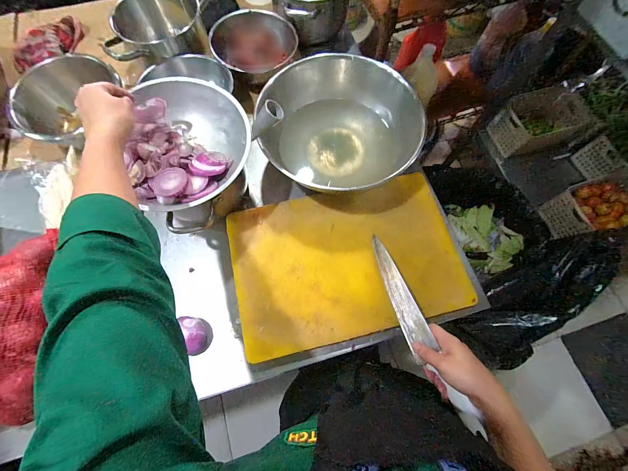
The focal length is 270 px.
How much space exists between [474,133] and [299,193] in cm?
100.5

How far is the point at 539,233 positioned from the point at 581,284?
0.23m

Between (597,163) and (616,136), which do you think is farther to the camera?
(597,163)

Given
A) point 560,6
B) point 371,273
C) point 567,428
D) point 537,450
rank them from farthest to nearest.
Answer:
1. point 567,428
2. point 560,6
3. point 371,273
4. point 537,450

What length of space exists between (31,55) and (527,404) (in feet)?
8.10

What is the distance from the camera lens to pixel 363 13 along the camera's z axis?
2.543ft

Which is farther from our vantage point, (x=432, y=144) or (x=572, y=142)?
(x=432, y=144)

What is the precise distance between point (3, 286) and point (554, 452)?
2.21 m

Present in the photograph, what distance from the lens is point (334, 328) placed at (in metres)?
0.51

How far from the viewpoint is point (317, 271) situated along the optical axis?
53.5cm

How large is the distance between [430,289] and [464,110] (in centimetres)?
125.8

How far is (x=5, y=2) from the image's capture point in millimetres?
1662

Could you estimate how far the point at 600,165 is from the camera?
3.460 feet

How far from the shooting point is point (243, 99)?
2.434 feet

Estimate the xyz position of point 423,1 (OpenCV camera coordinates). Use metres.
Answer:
(0.307, -0.654, 0.750)

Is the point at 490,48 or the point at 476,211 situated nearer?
the point at 476,211

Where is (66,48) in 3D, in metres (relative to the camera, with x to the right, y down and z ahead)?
(-0.706, -0.535, 0.767)

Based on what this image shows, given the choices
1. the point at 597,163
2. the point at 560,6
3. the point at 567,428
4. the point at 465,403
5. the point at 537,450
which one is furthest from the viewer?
the point at 567,428

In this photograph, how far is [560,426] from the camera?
137.1 cm

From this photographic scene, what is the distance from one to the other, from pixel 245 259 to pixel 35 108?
0.64 m

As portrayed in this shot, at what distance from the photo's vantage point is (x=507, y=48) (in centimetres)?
115.2

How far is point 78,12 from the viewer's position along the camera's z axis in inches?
31.21

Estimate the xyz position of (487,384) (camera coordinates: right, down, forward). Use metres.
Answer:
(0.231, 0.198, 0.359)
